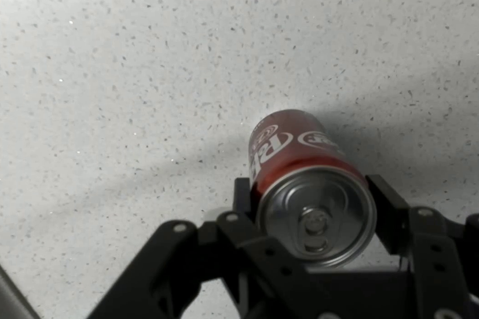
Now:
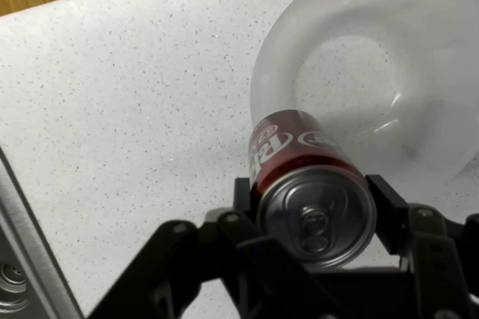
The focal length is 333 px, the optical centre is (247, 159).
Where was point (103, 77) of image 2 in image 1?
out of view
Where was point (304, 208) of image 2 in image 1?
moved
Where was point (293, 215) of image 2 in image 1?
moved
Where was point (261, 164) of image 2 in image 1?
moved
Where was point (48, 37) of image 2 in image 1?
out of view
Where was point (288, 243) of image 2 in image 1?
moved
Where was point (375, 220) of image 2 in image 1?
on the gripper
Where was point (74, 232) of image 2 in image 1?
out of view
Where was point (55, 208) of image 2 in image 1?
out of view
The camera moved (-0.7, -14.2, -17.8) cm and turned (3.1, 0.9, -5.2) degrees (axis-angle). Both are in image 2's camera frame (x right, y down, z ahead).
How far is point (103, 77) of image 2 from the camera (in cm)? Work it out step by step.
Same point in image 1: out of view, so can't triangulate
Estimated depth ≈ 34.7 cm
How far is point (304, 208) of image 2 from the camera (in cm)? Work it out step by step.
Same point in image 1: it moved, so can't triangulate
Estimated depth ≈ 14.6 cm
